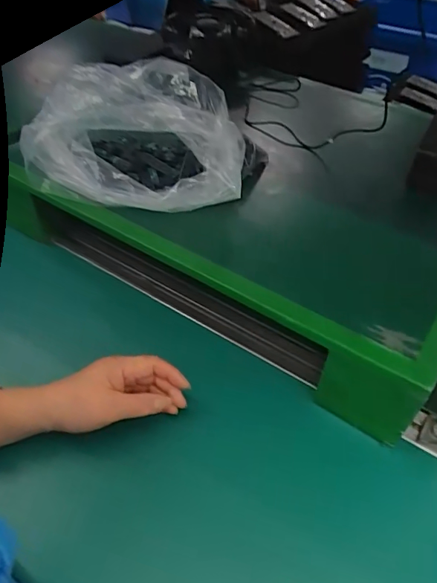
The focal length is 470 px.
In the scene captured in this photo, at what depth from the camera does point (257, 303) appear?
454 millimetres

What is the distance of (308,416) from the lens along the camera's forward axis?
48.2 cm

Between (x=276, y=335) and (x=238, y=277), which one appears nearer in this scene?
(x=238, y=277)

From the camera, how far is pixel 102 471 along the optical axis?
0.490m

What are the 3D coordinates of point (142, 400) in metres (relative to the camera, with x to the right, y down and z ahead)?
(-0.073, 0.105, 0.450)

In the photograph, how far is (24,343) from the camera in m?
0.544

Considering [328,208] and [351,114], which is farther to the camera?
[351,114]

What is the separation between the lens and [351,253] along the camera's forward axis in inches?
25.84

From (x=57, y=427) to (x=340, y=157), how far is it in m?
0.491

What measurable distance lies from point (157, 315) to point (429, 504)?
35.2 cm

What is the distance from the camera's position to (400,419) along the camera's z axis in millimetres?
424

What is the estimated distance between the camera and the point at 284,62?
2.860ft

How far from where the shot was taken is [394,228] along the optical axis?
589mm

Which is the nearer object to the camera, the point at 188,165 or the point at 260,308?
the point at 260,308

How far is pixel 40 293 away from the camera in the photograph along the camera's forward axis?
0.611 m

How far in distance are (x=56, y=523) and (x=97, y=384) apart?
0.544ft

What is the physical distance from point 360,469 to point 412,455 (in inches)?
2.13

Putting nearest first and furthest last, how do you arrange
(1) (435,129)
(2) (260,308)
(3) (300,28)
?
1. (2) (260,308)
2. (1) (435,129)
3. (3) (300,28)

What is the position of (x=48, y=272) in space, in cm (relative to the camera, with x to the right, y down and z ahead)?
(-23.2, -2.6, 63.9)

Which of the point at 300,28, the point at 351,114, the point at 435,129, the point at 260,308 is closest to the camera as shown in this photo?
the point at 260,308

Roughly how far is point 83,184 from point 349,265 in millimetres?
381

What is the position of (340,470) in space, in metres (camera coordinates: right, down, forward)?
(0.116, 0.171, 0.448)

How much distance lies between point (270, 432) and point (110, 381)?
169mm
